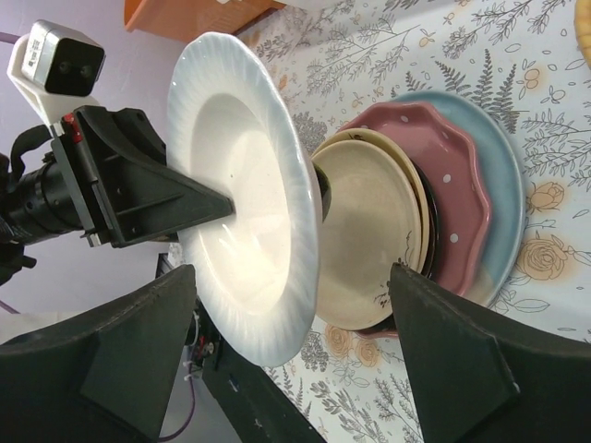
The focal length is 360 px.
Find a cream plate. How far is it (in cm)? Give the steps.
Pixel: (372, 223)
Endpoints: (365, 142), (370, 325)
Span in the image = sqrt((370 - 365)^2 + (325 - 142)^2) = 183 px
Actual span: about 13.7 cm
Distance = focal length * actual span / span in the image = 360 * 13.7 / 183 = 27.0 cm
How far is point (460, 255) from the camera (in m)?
0.250
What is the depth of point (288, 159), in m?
0.135
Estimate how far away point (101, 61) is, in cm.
27.3
